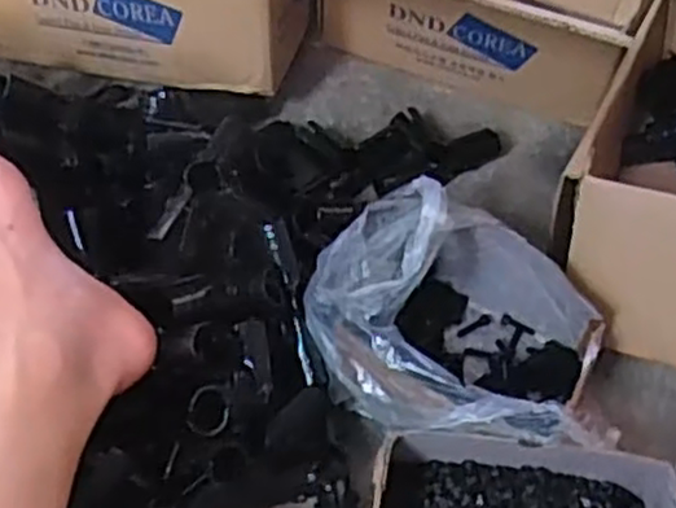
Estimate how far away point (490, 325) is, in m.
0.643
